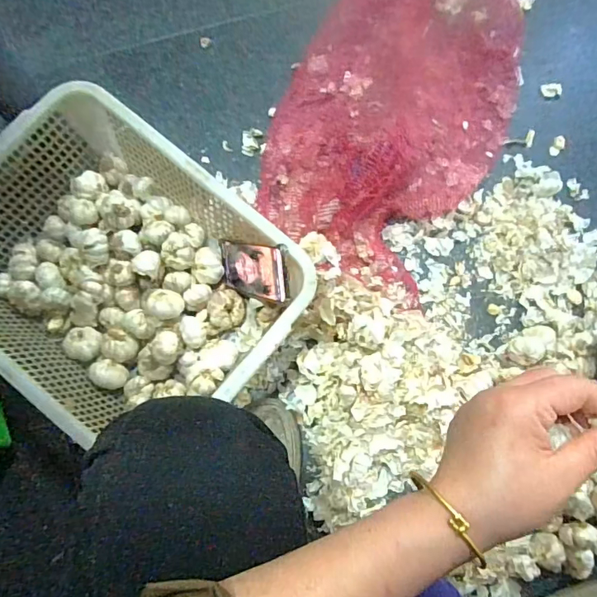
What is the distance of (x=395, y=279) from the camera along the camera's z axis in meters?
0.745

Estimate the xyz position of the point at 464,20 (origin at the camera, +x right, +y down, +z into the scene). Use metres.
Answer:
(0.268, -0.436, 0.797)

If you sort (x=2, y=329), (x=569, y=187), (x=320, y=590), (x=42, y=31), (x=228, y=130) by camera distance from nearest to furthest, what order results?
(x=320, y=590) < (x=2, y=329) < (x=569, y=187) < (x=228, y=130) < (x=42, y=31)

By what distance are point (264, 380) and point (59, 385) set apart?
28.2 cm

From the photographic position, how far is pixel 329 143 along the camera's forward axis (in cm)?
80.9

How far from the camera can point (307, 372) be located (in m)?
0.713

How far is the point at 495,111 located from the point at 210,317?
57.7 cm

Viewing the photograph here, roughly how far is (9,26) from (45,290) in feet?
1.714

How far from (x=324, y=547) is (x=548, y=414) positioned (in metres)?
0.146

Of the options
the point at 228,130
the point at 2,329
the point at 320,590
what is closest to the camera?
the point at 320,590

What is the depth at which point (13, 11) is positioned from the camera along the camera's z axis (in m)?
0.945

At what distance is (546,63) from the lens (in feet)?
2.768

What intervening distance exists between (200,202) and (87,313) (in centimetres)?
24.6

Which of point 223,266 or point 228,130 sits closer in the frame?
point 223,266

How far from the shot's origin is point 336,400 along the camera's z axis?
0.695m

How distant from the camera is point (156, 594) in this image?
0.804 ft

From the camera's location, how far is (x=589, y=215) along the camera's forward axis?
2.486ft

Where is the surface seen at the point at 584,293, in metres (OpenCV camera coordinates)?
(0.453, -0.006, 0.720)

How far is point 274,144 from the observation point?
0.825m

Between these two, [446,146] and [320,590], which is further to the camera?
[446,146]

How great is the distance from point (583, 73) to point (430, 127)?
301 millimetres

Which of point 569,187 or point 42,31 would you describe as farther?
point 42,31

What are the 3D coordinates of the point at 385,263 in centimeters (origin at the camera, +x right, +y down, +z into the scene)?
(13.8, -5.1, 74.1)
